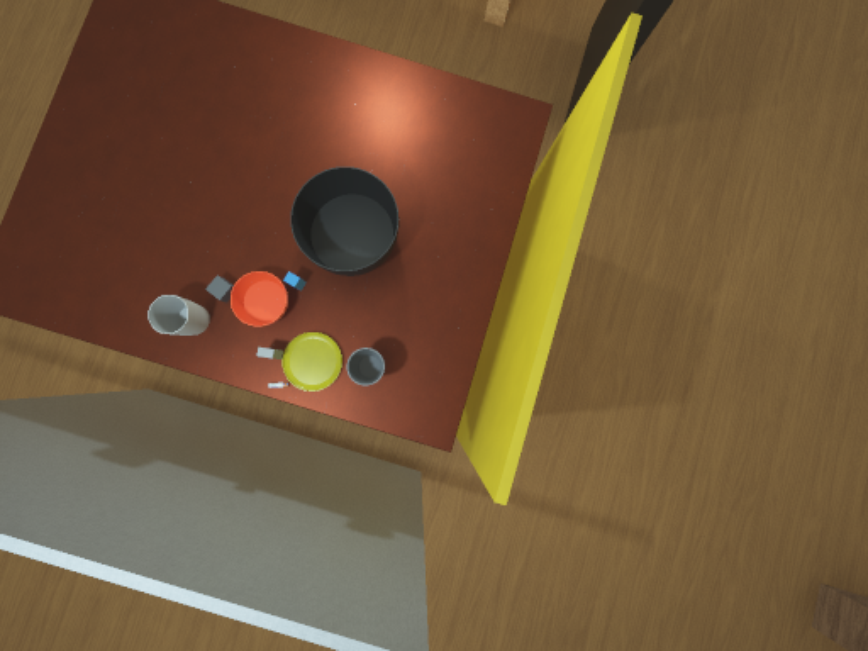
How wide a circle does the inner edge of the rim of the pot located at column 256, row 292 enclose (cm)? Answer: 12.0 cm
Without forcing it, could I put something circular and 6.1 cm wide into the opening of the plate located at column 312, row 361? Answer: yes
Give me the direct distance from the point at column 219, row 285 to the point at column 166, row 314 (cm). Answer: 12.8 cm
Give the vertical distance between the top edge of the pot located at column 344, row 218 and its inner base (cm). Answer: 11.5 cm
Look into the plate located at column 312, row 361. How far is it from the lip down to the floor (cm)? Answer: 0.8 cm
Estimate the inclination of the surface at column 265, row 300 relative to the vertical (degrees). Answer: 90 deg
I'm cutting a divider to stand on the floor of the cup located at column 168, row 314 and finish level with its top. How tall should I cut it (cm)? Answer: 10.8 cm
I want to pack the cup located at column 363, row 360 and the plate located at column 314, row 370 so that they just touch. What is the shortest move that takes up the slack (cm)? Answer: 3.5 cm
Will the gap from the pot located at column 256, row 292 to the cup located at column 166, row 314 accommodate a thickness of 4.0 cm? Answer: yes
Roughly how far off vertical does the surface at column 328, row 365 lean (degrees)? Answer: 88 deg
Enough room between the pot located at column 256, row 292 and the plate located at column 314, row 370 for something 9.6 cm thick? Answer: no
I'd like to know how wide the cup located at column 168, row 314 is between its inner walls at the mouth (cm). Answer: 7.9 cm
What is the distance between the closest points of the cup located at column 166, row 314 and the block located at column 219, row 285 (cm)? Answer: 3.7 cm
